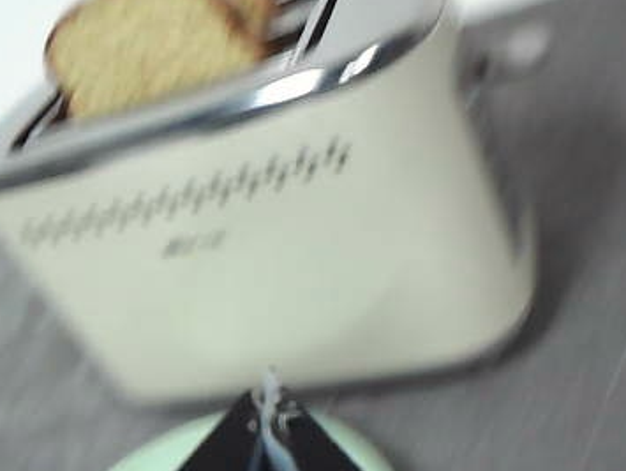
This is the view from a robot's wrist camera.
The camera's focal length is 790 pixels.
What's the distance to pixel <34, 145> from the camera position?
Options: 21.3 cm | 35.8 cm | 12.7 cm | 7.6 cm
35.8 cm
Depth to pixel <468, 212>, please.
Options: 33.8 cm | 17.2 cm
33.8 cm
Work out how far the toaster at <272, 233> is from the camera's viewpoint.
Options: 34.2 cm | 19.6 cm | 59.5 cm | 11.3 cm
34.2 cm
